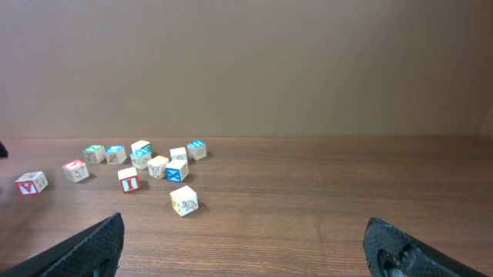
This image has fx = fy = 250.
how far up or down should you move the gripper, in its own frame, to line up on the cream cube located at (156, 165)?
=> 16.8 cm down
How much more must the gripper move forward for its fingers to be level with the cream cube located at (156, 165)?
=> 33.0 cm
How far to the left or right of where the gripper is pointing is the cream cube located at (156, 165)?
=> 16.5 cm left
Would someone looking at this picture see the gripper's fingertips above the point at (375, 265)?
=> yes
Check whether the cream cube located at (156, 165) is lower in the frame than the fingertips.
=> no
